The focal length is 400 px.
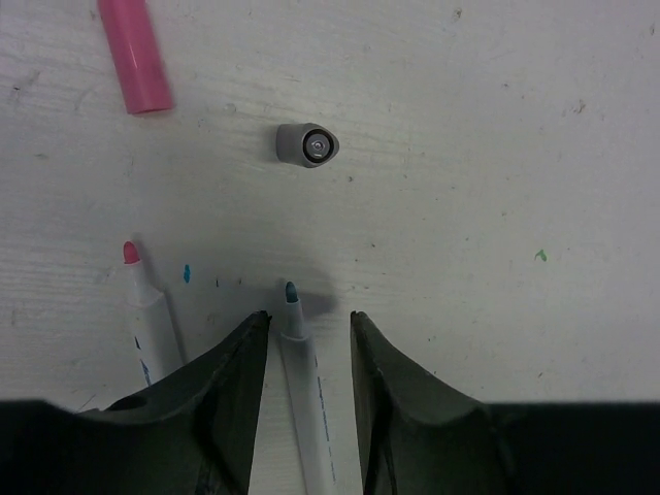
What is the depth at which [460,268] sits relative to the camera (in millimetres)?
177

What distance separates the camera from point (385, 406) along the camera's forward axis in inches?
2.75

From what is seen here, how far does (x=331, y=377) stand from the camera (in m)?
0.169

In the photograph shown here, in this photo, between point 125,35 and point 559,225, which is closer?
point 125,35

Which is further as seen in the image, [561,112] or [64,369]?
[561,112]

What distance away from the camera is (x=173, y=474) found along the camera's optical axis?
0.190 feet

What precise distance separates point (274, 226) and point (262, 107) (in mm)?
40

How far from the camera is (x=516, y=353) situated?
0.668 ft

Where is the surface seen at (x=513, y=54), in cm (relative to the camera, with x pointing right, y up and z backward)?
(7.0, 7.8, -15.9)

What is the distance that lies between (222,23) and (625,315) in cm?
24.9

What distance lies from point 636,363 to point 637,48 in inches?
7.01

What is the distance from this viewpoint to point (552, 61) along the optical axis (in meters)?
0.166

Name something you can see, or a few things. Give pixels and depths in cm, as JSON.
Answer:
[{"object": "pink pen cap", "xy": [134, 57], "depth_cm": 11.0}, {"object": "uncapped white pen", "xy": [307, 402], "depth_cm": 16.8}, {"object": "grey pen cap", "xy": [307, 144], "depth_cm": 11.1}, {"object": "pink-tipped pen", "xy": [147, 315], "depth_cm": 13.4}]

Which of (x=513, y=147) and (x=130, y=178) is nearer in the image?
(x=130, y=178)

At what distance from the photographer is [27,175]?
11.5 cm

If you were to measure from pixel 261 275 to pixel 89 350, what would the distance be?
6.2 centimetres

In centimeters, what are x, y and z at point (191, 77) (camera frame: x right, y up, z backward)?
(-4.5, 5.3, -12.3)

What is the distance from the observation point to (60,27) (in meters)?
0.109
